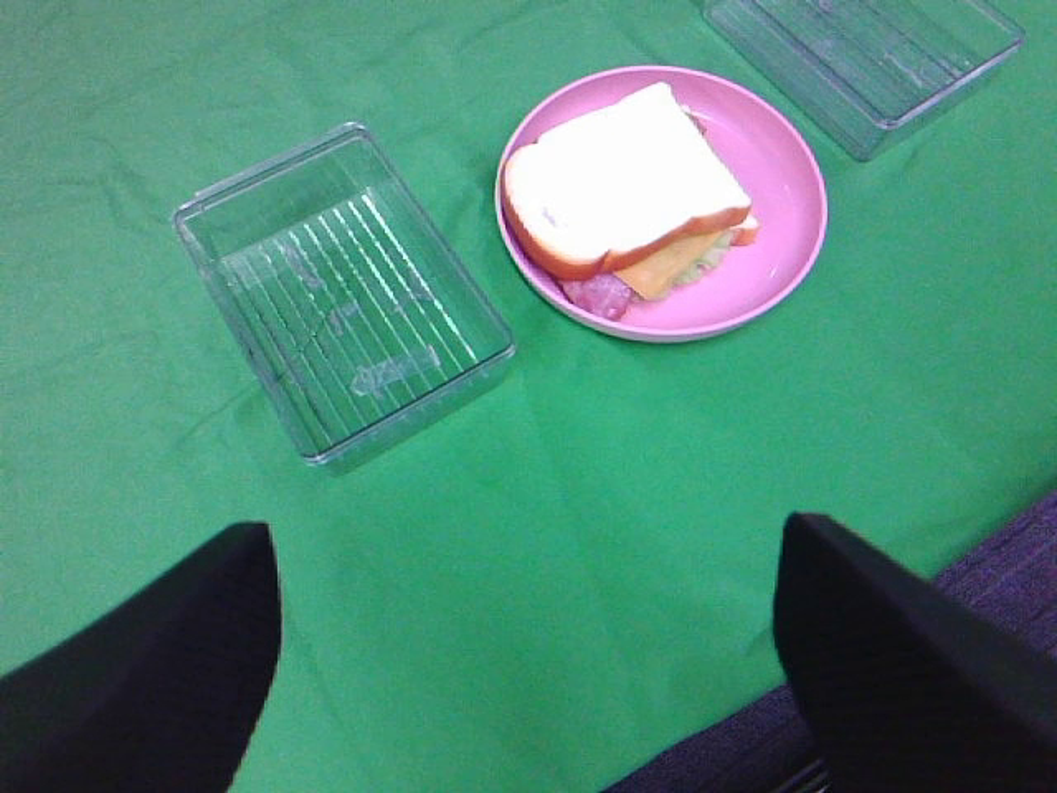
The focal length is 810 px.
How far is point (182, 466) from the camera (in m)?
0.474
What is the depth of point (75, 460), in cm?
47.6
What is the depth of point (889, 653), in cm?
9.0
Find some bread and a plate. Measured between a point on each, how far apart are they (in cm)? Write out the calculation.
Bread: at (625, 180), depth ≈ 49.3 cm
Plate: at (753, 139), depth ≈ 55.4 cm
Offset across the image ≈ 10.3 cm
Depth offset = 55.4 - 49.3 = 6.1 cm
Total distance = sqrt(offset across the image^2 + depth offset^2) = sqrt(10.3^2 + 6.1^2) = 12.0 cm
